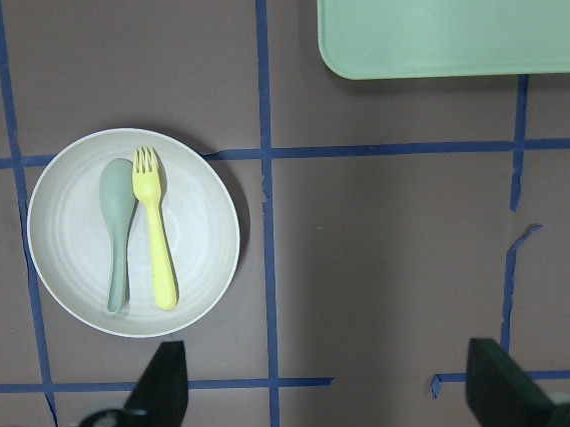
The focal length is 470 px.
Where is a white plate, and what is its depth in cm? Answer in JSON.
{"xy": [68, 239], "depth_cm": 46.3}
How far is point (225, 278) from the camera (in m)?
0.451
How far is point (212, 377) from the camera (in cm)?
49.6
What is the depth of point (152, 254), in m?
0.457
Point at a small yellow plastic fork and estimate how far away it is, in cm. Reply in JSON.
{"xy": [146, 184], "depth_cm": 43.9}
